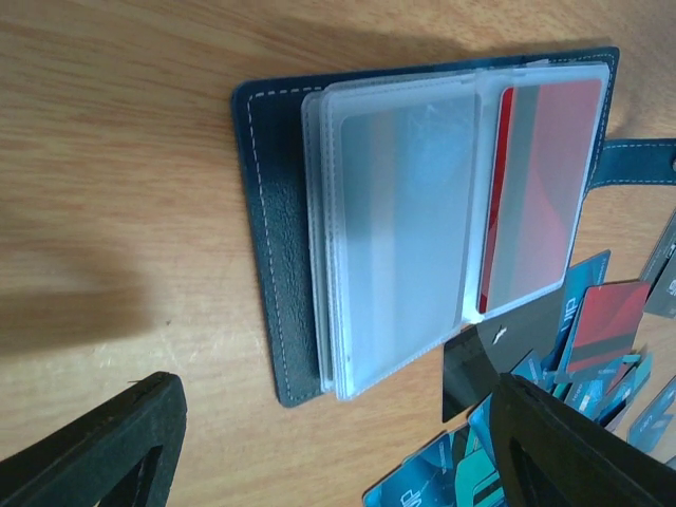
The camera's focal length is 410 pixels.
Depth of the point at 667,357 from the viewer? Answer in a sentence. Relative to the camera, the point at 667,357 sits at a depth of 374 millimeters.
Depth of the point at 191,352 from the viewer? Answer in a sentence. Relative to the camera, the point at 191,352 sits at a depth of 117 millimeters.
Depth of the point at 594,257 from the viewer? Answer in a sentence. Relative to the camera, the point at 594,257 sits at a depth of 225 millimeters.
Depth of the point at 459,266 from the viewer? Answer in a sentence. Relative to the camera, the point at 459,266 sits at a depth of 145 millimeters.
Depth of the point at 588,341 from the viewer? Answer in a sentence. Relative to the camera, the point at 588,341 sits at a depth of 250 millimeters.
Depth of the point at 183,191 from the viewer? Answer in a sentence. Relative to the camera, the point at 183,191 sits at a depth of 100 millimeters.
